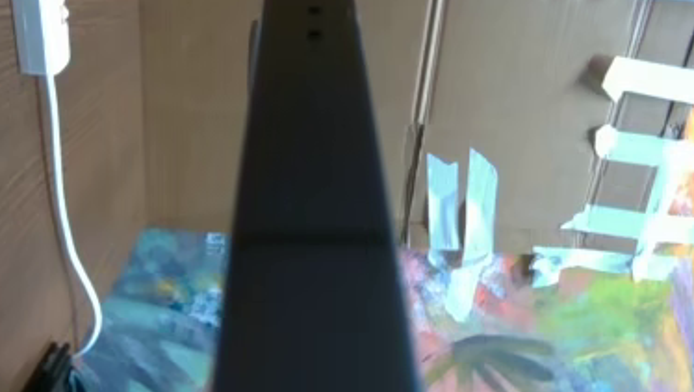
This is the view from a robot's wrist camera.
The point at (23, 199) has a depth from the camera of 521 mm.
The point at (650, 196) has a depth from the camera of 1055 mm.
The point at (93, 361) has a depth from the camera of 1103 mm.
